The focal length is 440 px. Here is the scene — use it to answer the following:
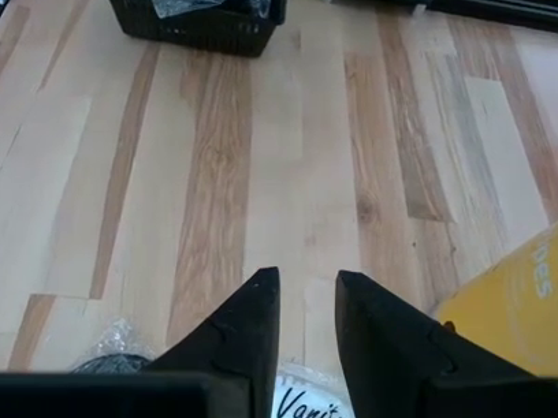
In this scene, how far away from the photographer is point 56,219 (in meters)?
0.301

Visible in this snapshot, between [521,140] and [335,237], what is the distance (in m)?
0.233

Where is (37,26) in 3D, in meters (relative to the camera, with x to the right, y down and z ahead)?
(-0.216, -0.163, 0.387)

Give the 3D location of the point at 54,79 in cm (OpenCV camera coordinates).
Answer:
(-18.7, -10.7, 36.1)

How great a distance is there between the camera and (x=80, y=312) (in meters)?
0.274

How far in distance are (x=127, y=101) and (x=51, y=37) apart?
0.099 m

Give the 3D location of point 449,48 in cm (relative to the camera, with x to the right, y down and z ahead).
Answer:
(18.6, -17.6, 48.8)

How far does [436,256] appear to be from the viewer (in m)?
0.349

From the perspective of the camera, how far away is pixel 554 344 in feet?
0.653

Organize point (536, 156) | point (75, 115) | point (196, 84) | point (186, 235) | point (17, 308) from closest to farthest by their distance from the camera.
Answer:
point (17, 308) → point (186, 235) → point (75, 115) → point (196, 84) → point (536, 156)

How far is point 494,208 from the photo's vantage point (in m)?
0.385

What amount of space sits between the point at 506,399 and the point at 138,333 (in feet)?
0.863

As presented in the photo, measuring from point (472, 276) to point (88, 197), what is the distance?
294mm

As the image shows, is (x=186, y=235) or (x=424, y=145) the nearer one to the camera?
(x=186, y=235)

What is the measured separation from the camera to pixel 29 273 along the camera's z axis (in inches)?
10.99

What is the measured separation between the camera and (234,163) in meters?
0.355

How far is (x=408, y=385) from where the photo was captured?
0.211ft

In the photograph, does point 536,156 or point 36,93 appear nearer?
point 36,93

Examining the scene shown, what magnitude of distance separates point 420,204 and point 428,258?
0.163 feet

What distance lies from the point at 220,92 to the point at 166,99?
48 mm

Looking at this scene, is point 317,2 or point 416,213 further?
point 317,2

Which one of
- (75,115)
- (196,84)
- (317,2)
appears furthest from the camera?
(317,2)

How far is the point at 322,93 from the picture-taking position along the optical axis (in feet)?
1.360
